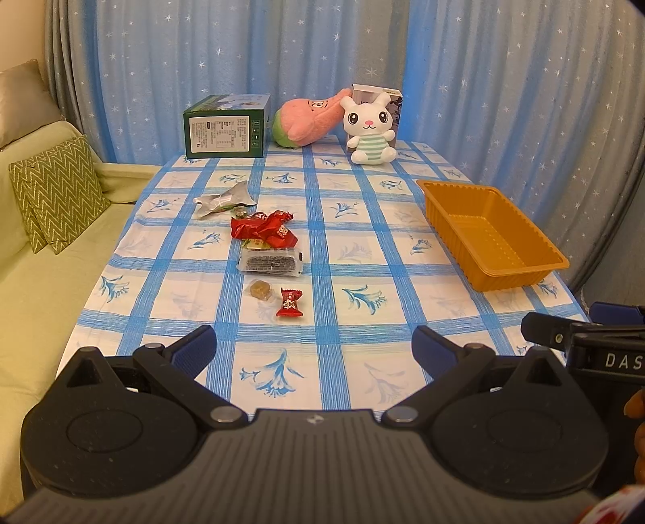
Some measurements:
> Under 700 millimeters from the camera, the spot at pixel column 518, row 239? Reply YES or NO.
YES
> Any idea how far the spot at pixel column 518, row 239 is from the spot at pixel column 206, row 90? Measure in millimeters. Leave out the unit.
1078
> How far back from the lens is the spot at pixel column 206, row 90? Measure in millimeters. Leave out the unit.
939
> What distance separates the spot at pixel column 215, row 41 from the spot at pixel column 398, row 378? Measure in millimeters. Leave out the unit.
1099
